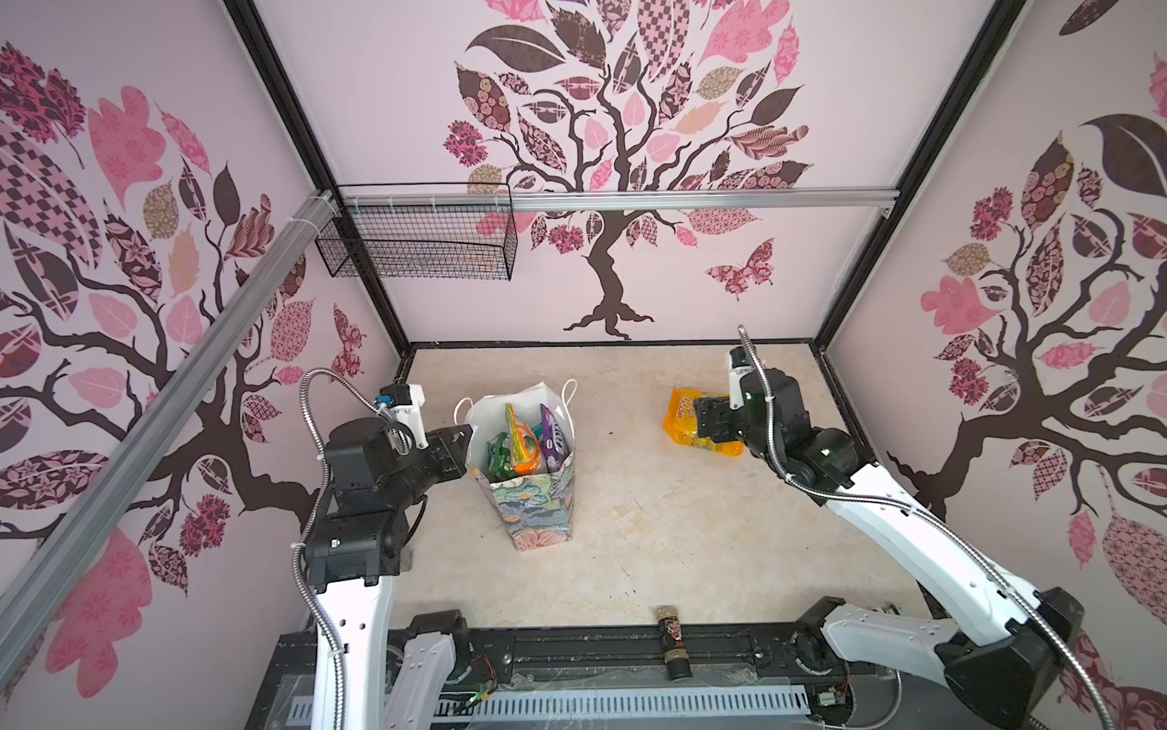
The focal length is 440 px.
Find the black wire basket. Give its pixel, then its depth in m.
(389, 228), 0.956 m
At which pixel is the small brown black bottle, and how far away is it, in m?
(670, 624), 0.757 m
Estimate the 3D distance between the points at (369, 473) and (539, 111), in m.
0.715
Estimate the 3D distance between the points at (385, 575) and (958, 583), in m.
0.557
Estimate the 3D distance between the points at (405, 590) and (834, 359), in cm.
121.4
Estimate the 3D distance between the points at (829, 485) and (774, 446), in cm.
7.3
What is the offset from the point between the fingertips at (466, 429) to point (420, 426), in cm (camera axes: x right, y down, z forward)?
-3.0, -1.4, -10.4
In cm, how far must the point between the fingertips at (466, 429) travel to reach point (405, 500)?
17.4
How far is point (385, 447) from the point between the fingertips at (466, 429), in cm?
19.5
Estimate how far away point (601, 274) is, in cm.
112.3
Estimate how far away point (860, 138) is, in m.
0.878
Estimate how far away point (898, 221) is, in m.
0.969
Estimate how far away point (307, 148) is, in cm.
82.1
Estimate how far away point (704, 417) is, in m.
0.684
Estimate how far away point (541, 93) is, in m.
0.800
